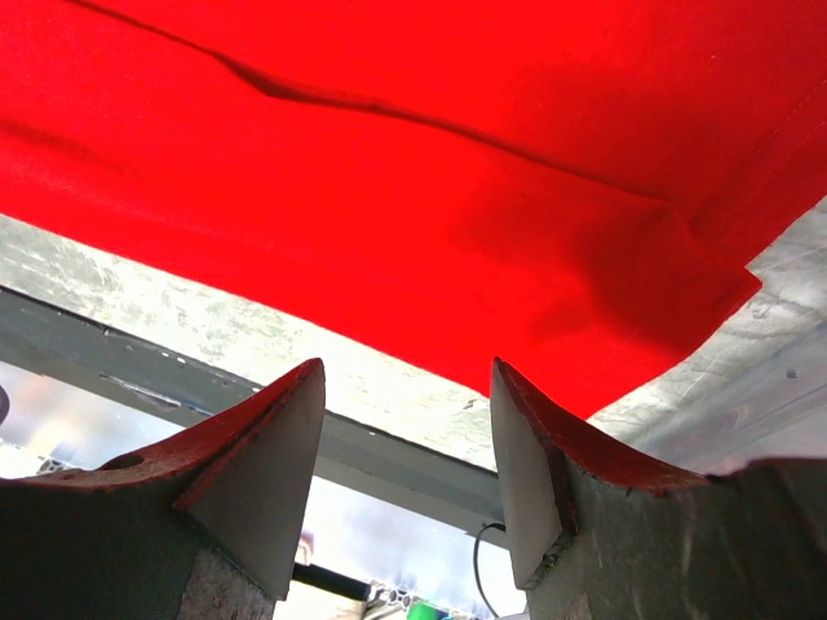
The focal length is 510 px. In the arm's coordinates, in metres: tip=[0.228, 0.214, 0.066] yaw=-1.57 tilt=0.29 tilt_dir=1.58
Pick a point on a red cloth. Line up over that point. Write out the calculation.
Red cloth: at (544, 186)
Spot straight below the gripper: (451, 253)
Offset right in the image ≈ 0.027 m
Offset up in the image ≈ 0.034 m
Image right, in the arm's axes = (cos(yaw), sin(yaw)) = (cos(-1.57), sin(-1.57)) = (0.001, -1.000)
Image up, in the arm's axes = (-sin(yaw), cos(yaw)) = (1.000, 0.001)
Move = offset right * image right + offset up * image up = 0.027 * (0.001, -1.000) + 0.034 * (1.000, 0.001) = (0.034, -0.027) m
New position = tip + move = (0.228, 0.214) + (0.034, -0.027) = (0.262, 0.187) m
Length of the move = sqrt(0.034^2 + (-0.027)^2) = 0.043 m
Lined up already (within 0.02 m)? 0.043 >= 0.02, so no
